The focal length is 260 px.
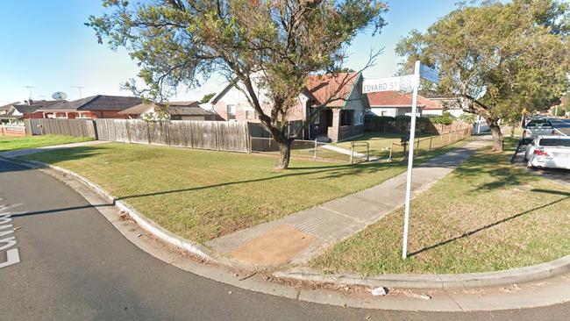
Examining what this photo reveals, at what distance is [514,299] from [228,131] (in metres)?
15.5

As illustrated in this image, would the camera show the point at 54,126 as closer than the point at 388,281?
No

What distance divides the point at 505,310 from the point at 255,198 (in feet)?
16.7

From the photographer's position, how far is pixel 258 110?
387 inches

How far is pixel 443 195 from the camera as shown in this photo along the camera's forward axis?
24.0 feet

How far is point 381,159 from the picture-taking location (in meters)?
14.0

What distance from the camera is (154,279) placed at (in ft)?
12.1

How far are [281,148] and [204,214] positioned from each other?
5454 mm

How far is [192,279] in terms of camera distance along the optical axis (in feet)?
12.1

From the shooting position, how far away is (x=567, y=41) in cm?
1120

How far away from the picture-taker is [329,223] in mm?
5398

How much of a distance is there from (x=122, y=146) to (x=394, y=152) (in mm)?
19353

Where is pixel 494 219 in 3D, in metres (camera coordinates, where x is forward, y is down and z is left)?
(5.51, 1.23, -4.36)

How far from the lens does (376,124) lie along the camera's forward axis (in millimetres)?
33500

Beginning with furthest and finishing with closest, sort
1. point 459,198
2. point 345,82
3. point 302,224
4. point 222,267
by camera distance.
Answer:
point 345,82
point 459,198
point 302,224
point 222,267

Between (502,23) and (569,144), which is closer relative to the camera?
(569,144)

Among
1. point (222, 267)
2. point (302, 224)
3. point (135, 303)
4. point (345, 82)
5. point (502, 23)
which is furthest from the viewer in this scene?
point (502, 23)

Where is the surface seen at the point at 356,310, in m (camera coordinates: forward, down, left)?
(3.12, 1.77, -0.84)

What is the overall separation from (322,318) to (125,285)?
261cm

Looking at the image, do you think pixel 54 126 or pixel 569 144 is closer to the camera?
pixel 569 144

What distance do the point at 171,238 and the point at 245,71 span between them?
5.73 metres

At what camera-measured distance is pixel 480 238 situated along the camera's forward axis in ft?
15.3

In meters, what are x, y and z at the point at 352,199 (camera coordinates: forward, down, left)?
(6.95, 1.03, -1.79)
